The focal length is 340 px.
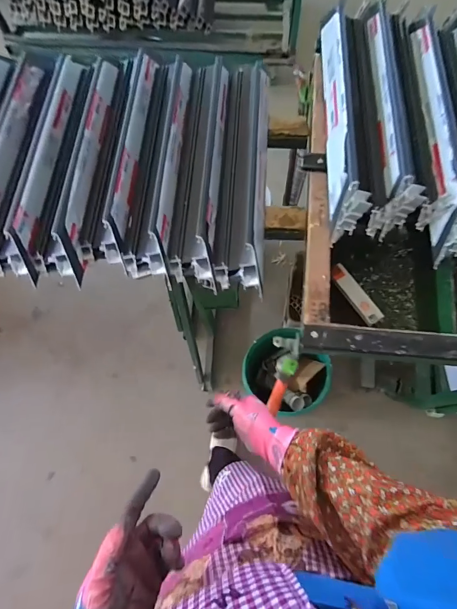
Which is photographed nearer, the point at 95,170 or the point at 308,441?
the point at 308,441

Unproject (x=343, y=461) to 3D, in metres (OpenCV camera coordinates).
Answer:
(0.136, 0.186, 0.377)

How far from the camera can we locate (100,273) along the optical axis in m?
1.435

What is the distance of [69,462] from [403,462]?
1.282 m

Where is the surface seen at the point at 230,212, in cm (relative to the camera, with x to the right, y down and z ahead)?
(0.4, -16.8, 63.4)

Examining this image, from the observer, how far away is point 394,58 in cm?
65.4

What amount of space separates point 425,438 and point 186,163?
119.5cm

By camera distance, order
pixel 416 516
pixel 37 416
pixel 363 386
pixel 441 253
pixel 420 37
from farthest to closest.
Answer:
1. pixel 37 416
2. pixel 363 386
3. pixel 420 37
4. pixel 441 253
5. pixel 416 516

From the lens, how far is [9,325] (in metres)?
1.486

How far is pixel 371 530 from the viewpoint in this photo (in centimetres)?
30.7

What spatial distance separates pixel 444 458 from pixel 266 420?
1.067 m

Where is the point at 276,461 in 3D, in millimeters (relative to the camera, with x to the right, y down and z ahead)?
(64, 208, 426)

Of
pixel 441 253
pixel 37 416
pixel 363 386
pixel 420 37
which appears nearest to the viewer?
pixel 441 253

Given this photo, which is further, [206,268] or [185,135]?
[185,135]

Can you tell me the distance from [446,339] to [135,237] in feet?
1.794

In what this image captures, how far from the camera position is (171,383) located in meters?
1.355

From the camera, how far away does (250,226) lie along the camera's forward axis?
582 mm

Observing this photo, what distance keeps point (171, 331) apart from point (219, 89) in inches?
35.59

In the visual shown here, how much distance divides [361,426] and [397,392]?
202 mm

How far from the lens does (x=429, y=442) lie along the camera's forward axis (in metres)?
1.147

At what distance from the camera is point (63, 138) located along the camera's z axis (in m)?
0.724

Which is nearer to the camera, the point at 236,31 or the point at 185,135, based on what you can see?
the point at 185,135

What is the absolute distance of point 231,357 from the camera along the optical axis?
4.534ft
